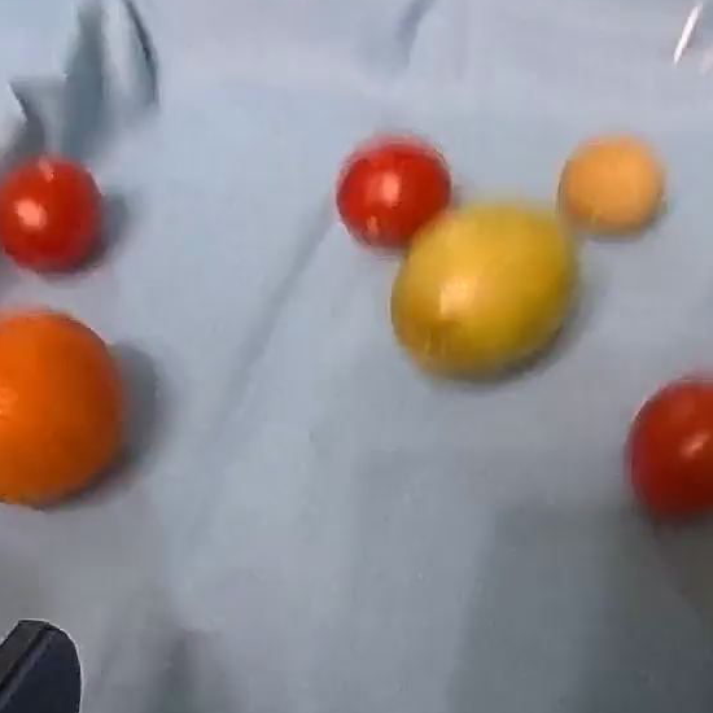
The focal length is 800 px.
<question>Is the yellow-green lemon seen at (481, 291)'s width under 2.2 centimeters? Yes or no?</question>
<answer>no</answer>
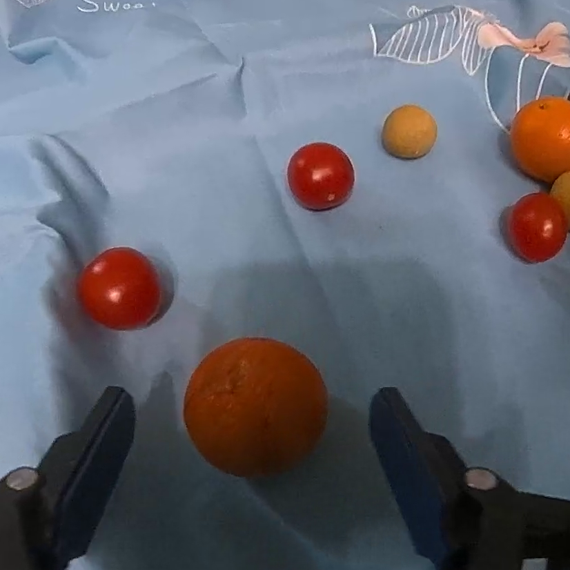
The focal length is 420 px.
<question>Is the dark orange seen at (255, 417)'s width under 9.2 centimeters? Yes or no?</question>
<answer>yes</answer>
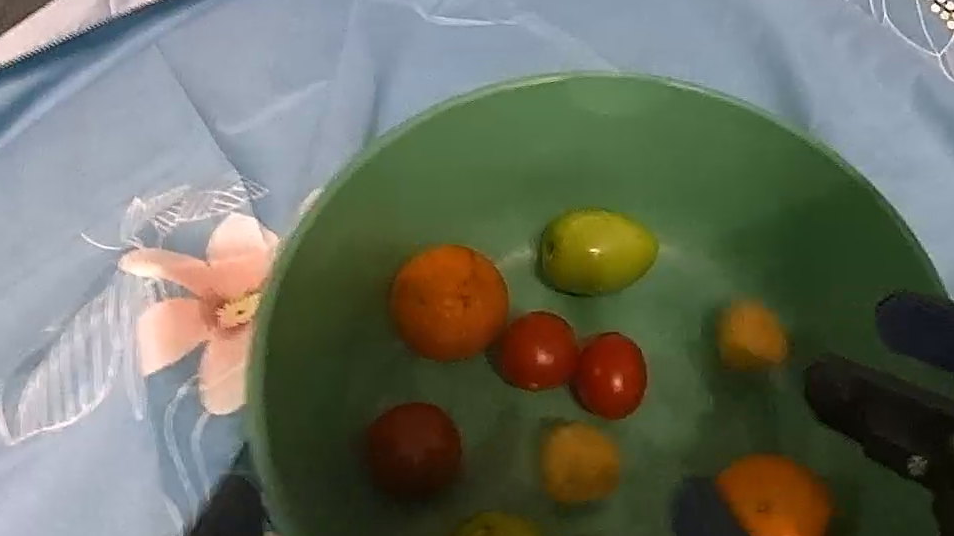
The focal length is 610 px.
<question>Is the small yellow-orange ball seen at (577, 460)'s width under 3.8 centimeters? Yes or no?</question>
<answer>yes</answer>
